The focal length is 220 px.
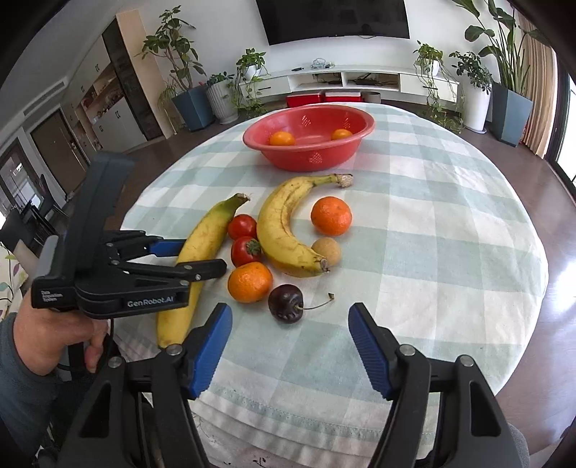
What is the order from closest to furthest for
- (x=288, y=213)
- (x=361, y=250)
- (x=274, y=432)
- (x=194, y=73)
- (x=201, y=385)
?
(x=201, y=385), (x=274, y=432), (x=361, y=250), (x=288, y=213), (x=194, y=73)

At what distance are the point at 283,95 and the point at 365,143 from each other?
211.5cm

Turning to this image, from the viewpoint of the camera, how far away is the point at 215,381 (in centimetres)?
14.3

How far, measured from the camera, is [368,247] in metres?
0.200

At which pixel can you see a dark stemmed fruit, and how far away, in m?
[286,302], 0.157 m

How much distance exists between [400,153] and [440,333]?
0.272 meters

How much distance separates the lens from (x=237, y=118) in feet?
6.743

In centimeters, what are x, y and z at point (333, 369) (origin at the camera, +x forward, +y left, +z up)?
(13.8, -3.1, -8.5)

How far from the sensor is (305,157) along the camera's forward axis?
0.833 feet

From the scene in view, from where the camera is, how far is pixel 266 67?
170.7 cm

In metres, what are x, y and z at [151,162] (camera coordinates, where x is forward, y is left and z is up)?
(2.037, 1.585, 1.003)

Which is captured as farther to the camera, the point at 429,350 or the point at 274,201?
the point at 274,201

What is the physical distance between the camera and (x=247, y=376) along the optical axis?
0.475ft

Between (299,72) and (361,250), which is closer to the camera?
(361,250)

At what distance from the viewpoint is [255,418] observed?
0.121 meters

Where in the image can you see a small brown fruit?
(326,252)

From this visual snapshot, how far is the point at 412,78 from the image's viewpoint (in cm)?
115.1

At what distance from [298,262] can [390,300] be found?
8.1cm

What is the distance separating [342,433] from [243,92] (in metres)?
2.402
